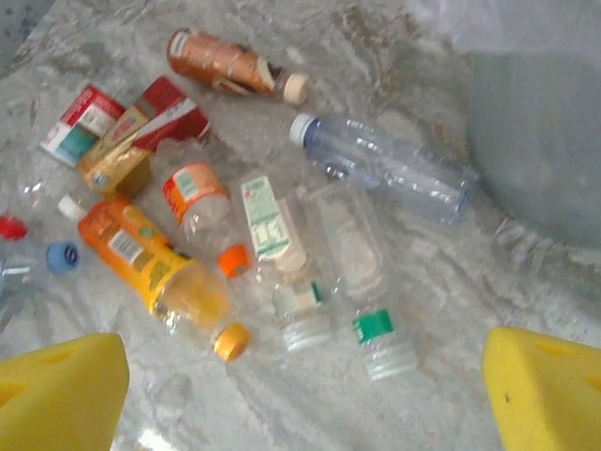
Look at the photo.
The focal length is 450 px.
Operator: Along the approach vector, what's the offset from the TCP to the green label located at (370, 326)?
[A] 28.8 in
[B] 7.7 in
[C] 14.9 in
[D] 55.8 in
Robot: B
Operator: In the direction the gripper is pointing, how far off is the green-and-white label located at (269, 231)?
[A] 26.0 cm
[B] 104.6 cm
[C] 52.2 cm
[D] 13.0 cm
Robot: A
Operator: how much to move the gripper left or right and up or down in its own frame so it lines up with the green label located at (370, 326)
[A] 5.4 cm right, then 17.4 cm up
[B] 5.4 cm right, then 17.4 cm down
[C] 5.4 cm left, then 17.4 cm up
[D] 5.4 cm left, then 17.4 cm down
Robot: B
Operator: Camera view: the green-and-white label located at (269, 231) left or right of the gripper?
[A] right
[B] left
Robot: B
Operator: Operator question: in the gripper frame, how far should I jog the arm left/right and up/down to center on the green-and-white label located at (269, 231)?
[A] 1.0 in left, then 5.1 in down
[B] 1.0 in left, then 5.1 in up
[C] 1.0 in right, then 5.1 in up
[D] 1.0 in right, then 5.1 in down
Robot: A
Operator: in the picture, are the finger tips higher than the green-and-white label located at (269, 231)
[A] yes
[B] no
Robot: B
